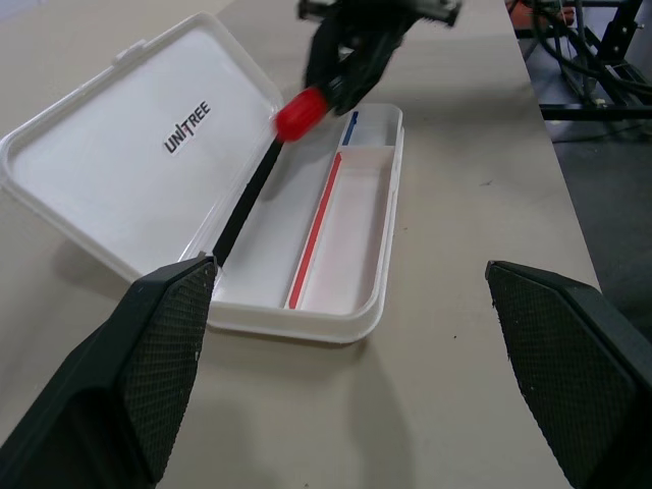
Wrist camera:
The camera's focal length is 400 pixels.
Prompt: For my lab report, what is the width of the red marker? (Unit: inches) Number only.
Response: 0.8

